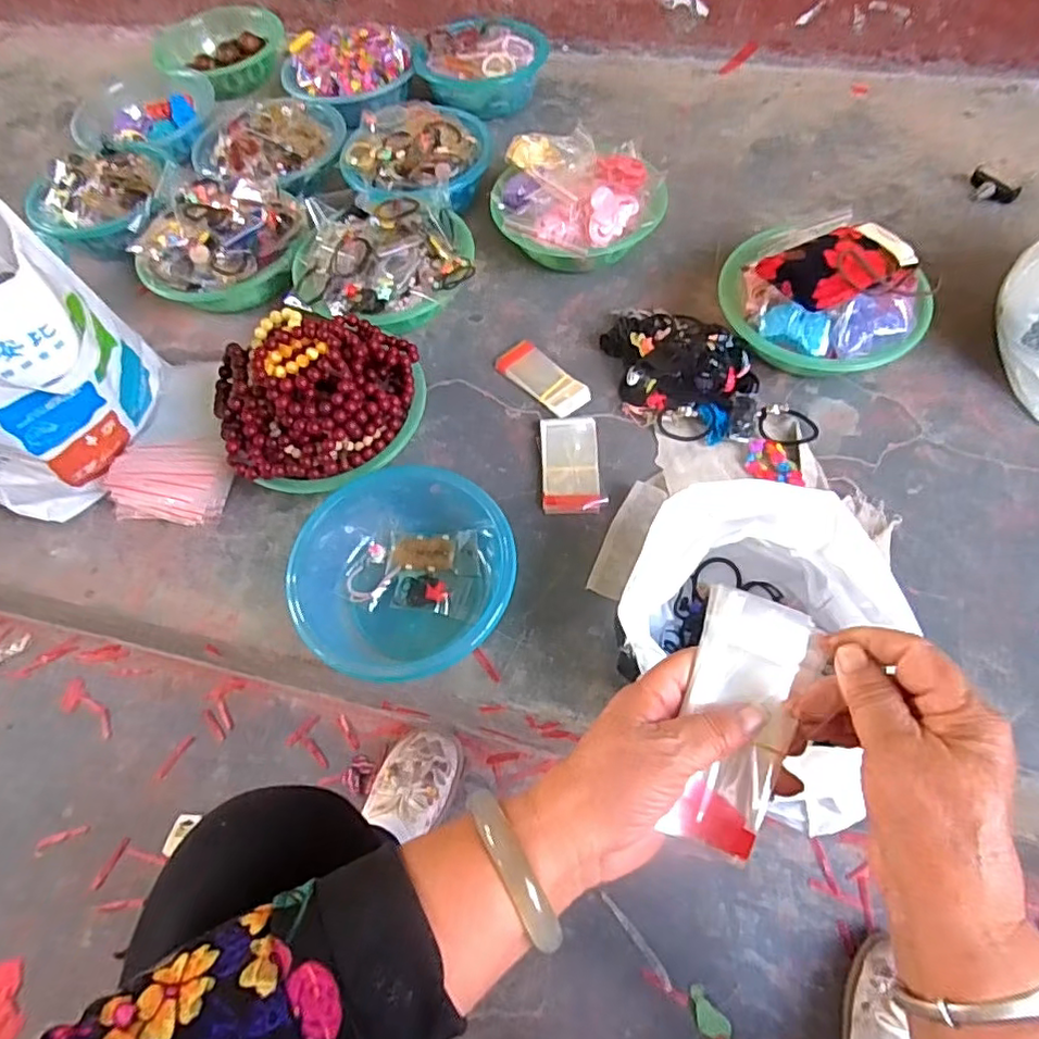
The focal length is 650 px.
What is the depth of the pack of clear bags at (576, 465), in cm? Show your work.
Endpoints: (572, 417), (572, 514)
Physical span ≈ 11.3 cm
Span in the image = 514 - 417 = 97 px
Distance from the camera = focal length · physical span / span in the image = 650 · 11.3 / 97 = 75.7 cm
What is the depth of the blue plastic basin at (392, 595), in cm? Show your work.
Endpoints: (284, 575), (517, 575)
Physical span ≈ 24.4 cm
Span in the image = 517 - 284 = 233 px
Distance from the camera = focal length · physical span / span in the image = 650 · 24.4 / 233 = 68.1 cm
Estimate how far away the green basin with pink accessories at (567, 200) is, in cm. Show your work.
Endpoints: (489, 200), (668, 200)
Physical span ≈ 25.0 cm
Span in the image = 668 - 489 = 179 px
Distance from the camera = focal length · physical span / span in the image = 650 · 25.0 / 179 = 90.8 cm
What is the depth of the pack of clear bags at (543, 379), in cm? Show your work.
Endpoints: (506, 351), (581, 408)
Physical span ≈ 12.0 cm
Span in the image = √((581 - 506)² + (408 - 351)²) = 94 px
Distance from the camera = focal length · physical span / span in the image = 650 · 12.0 / 94 = 83.0 cm
